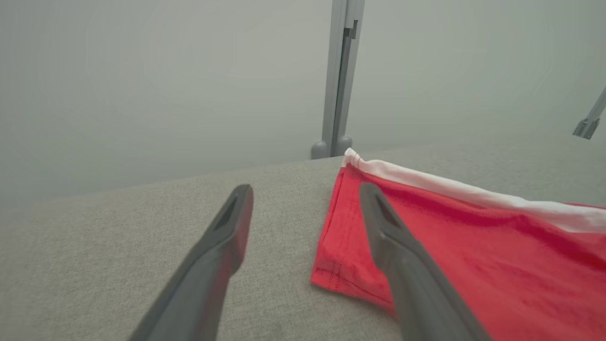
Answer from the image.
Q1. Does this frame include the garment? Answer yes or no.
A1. yes

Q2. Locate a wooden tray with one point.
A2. no wooden tray visible

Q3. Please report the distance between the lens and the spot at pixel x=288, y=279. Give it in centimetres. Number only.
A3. 19.6

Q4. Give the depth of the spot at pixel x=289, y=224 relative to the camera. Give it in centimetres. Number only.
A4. 24.5

